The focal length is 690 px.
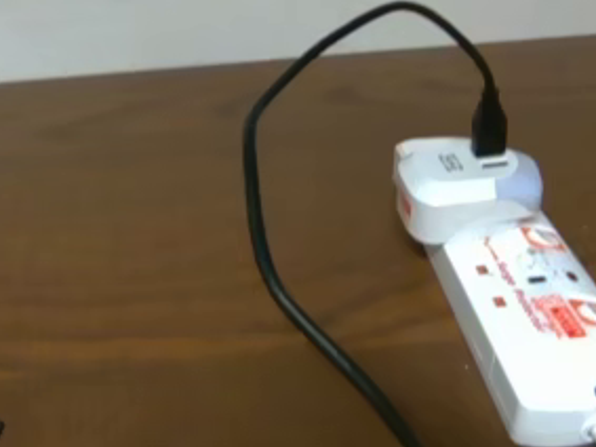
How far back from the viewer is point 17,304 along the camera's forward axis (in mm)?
363

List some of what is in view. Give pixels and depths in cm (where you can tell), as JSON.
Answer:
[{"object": "cable", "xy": [308, 323]}, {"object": "socket", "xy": [533, 325], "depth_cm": 30.8}]

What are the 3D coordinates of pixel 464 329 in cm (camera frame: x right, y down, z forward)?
(7.9, 5.0, 33.6)

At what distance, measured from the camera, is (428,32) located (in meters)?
0.62

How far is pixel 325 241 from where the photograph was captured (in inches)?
15.72

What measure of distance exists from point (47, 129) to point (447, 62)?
0.34 metres

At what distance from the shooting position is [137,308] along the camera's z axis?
359 mm

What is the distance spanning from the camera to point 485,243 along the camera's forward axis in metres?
0.35

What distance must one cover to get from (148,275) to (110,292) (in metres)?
0.02

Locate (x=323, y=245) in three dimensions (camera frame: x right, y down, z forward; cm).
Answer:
(1.4, 1.2, 39.8)

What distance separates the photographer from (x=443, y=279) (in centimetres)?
36.2

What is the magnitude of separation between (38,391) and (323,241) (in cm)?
17.2

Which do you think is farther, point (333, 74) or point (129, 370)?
point (333, 74)

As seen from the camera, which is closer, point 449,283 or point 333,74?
point 449,283

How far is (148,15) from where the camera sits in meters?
0.58

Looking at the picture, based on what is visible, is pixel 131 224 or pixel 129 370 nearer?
pixel 129 370

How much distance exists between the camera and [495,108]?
0.35m

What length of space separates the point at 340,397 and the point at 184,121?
0.939 feet
